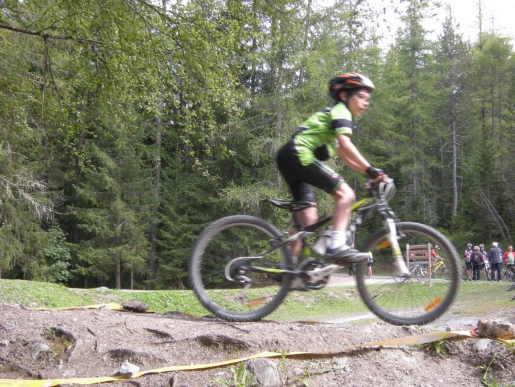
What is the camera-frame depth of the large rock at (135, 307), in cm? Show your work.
Edges: (122, 305), (148, 307)
Actual size across the line of sight ≈ 33.4 cm
Apparent size = √((148 − 122)² + (307 − 305)²) = 26 px
Focal length ≈ 410 px
Distance from the camera = focal length × actual size / apparent size = 410 × 33.4 / 26 = 526.7 cm
